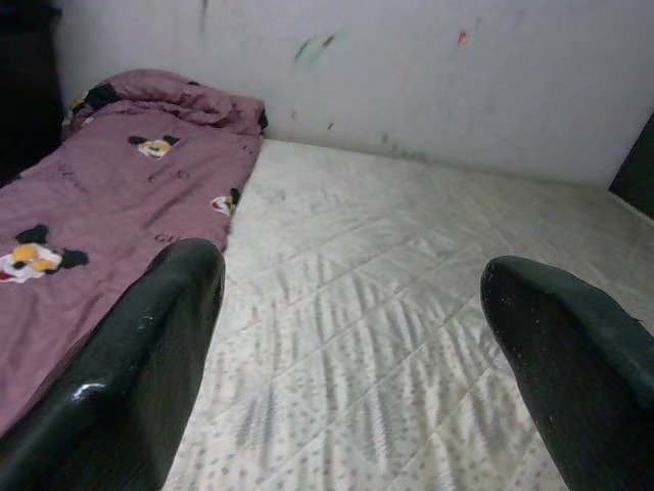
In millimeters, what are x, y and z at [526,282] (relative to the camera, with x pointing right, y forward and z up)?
(41, 86, -8)

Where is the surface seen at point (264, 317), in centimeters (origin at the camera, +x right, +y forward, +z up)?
(-9.8, 63.8, -11.3)

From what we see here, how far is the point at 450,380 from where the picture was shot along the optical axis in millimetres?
595

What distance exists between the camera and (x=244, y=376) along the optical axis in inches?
21.35

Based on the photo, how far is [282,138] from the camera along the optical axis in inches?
52.04

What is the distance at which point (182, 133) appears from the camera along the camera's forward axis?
3.620 feet

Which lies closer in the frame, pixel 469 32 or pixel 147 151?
pixel 147 151

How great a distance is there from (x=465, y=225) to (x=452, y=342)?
1.443 feet

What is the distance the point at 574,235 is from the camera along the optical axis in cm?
109.9

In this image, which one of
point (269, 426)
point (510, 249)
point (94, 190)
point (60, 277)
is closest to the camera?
point (269, 426)

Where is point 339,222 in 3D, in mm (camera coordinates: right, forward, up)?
(27, 927, 48)

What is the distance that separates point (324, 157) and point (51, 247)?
76.9 centimetres

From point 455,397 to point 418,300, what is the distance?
202 millimetres

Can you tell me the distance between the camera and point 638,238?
1.164 metres

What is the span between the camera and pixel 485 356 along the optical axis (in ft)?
2.127

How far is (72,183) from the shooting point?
31.98 inches

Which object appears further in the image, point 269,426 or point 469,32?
point 469,32

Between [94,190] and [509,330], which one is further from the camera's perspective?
[94,190]

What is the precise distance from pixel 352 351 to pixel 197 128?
0.814 metres

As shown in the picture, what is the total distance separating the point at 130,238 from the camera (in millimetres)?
711

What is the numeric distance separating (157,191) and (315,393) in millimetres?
543

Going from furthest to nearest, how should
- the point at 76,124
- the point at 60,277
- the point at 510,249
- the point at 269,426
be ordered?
the point at 76,124
the point at 510,249
the point at 60,277
the point at 269,426

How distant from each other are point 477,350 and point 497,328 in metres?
0.611
